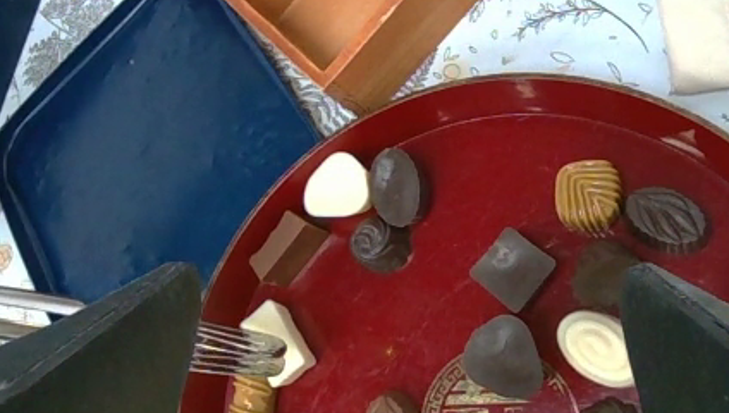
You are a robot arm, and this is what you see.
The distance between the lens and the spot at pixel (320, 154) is 357 mm.
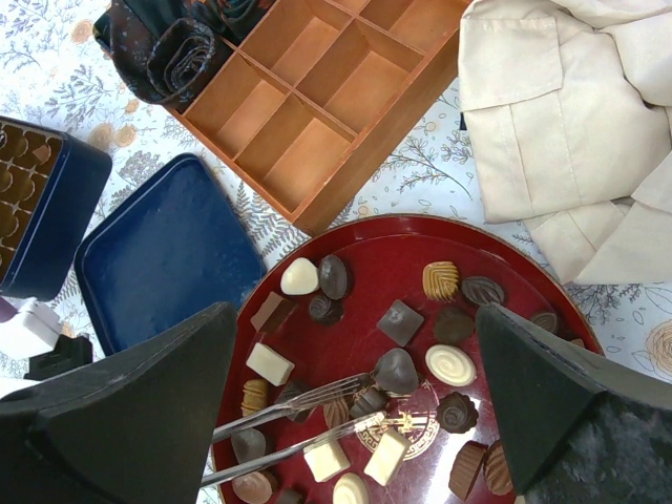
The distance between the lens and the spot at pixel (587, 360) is 90 mm.
